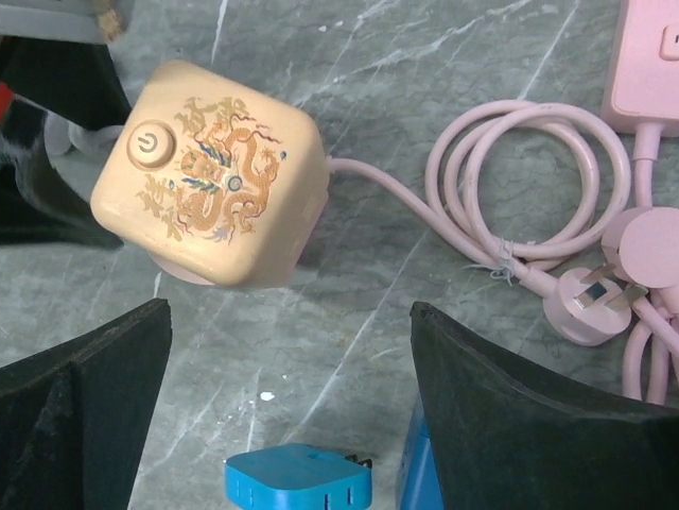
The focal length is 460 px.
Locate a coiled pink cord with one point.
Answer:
(506, 180)

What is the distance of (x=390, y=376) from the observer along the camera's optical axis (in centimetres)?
26.0

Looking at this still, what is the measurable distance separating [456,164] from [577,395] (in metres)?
0.203

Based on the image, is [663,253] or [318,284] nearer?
[663,253]

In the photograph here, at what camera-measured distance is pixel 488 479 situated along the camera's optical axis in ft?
0.284

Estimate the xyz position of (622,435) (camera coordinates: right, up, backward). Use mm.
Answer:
(30, -19, -51)

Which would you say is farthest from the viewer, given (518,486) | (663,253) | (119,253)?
(119,253)

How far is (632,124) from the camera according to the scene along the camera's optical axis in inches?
9.58

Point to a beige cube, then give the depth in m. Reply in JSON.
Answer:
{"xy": [209, 175], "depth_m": 0.128}

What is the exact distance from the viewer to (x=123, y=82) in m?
0.300

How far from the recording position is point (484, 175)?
26.6cm

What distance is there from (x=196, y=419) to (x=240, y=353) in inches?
1.87

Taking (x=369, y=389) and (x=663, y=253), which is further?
(x=369, y=389)

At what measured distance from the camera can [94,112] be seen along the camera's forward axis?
23.9 centimetres

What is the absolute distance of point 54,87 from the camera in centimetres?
22.1

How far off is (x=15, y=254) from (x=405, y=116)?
27.3 cm

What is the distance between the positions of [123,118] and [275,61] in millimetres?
101

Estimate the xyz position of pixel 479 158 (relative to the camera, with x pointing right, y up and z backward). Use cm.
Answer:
(7.6, 5.2, -25.7)

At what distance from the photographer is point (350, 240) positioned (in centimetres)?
27.1
